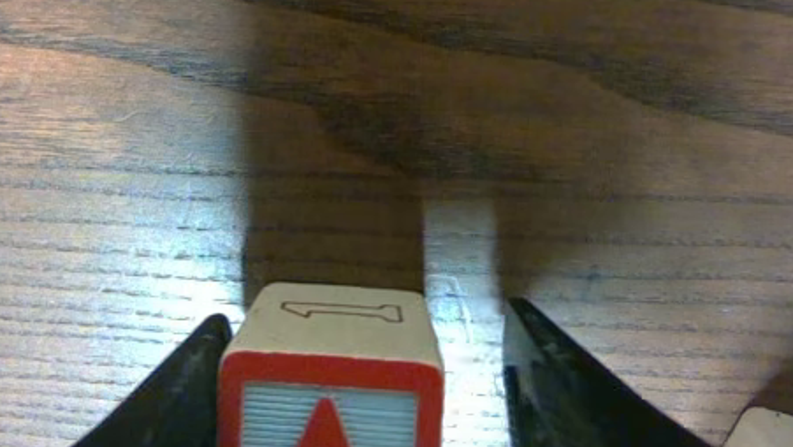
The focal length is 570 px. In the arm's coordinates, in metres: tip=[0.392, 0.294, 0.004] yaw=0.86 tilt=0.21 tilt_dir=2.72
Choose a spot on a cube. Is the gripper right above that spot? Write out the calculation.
Cube: at (329, 403)
Where the gripper would land: (354, 359)
Offset right in the image ~ -0.002 m
Offset up in the image ~ 0.005 m (as if seen from straight overhead; perspective puts the point's pixel below the landing spot)
Image right, in the arm's axes = (cos(yaw), sin(yaw)) = (cos(0.86), sin(0.86)) = (0.652, 0.758)
Image up, in the arm's axes = (-sin(yaw), cos(yaw)) = (-0.758, 0.652)
Move = offset right * image right + offset up * image up = -0.002 * (0.652, 0.758) + 0.005 * (-0.758, 0.652) = (-0.005, 0.002) m
Target = tip + move = (0.392, 0.294) + (-0.005, 0.002) = (0.387, 0.296) m
Distance to move = sqrt((-0.005)**2 + 0.002**2) = 0.005 m
Lined up (within 0.02 m)? 0.005 < 0.02, so yes
